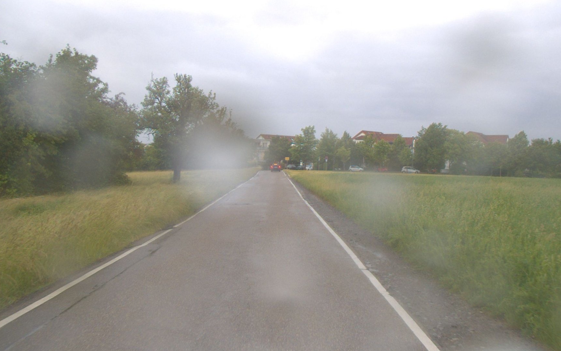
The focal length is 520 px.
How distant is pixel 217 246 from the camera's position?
1041 cm

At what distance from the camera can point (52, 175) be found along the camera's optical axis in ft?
95.8

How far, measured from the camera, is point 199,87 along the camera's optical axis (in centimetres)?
4139

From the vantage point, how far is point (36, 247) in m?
7.43

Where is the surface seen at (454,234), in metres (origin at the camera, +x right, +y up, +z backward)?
(2.91, -0.93, -8.71)

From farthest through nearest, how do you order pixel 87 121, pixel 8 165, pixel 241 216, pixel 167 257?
pixel 87 121
pixel 8 165
pixel 241 216
pixel 167 257

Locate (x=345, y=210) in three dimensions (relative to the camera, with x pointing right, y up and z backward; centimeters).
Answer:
(229, -116, -1828)

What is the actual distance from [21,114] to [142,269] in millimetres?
18223

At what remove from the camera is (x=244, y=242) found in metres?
10.9

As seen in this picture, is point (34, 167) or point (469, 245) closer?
point (469, 245)

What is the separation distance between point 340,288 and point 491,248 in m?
2.17

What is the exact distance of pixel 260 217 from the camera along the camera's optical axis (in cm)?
1631

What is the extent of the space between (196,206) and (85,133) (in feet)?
34.2

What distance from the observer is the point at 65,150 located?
29042mm

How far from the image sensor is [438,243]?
883 centimetres

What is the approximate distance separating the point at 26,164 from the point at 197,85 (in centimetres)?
1881

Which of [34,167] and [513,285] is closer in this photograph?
[513,285]

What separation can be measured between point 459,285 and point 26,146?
23015 millimetres

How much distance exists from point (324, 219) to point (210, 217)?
3.56 metres

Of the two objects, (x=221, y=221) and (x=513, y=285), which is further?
(x=221, y=221)

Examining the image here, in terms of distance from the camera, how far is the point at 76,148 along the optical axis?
28163mm

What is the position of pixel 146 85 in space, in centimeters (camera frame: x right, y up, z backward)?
(-1044, 671, -4088)

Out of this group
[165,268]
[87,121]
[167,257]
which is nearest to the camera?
[165,268]
